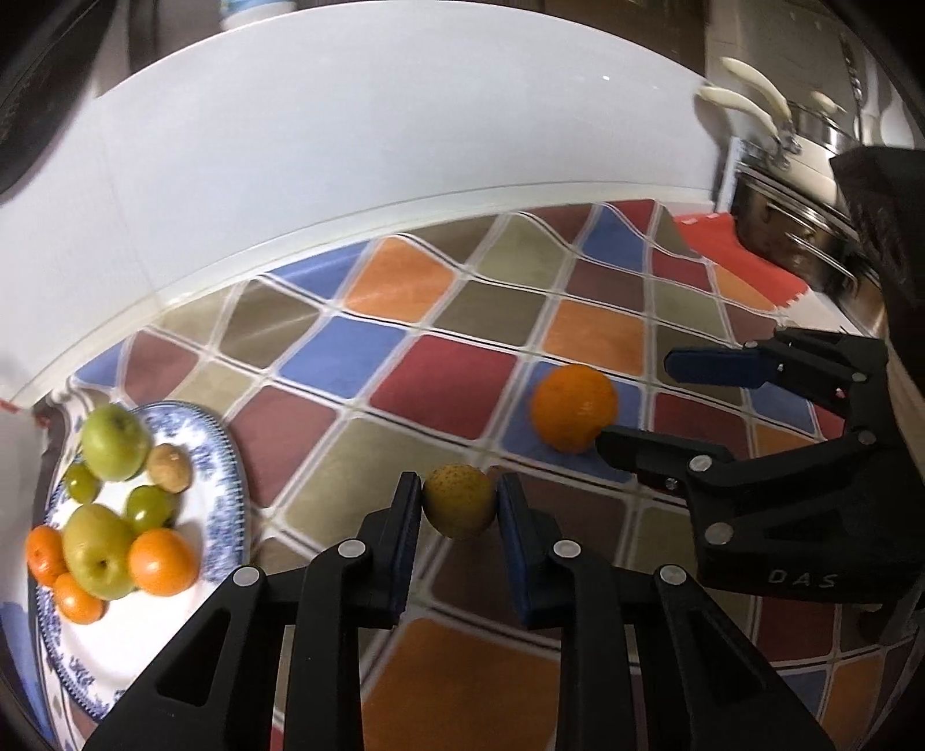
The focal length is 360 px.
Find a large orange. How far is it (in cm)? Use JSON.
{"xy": [573, 407], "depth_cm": 14.5}
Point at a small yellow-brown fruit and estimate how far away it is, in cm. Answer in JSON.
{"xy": [458, 499], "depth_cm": 11.2}
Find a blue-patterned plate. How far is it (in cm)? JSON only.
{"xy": [229, 461], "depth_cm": 15.1}
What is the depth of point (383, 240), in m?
0.248
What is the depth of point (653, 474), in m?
0.103
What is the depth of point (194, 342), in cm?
22.1
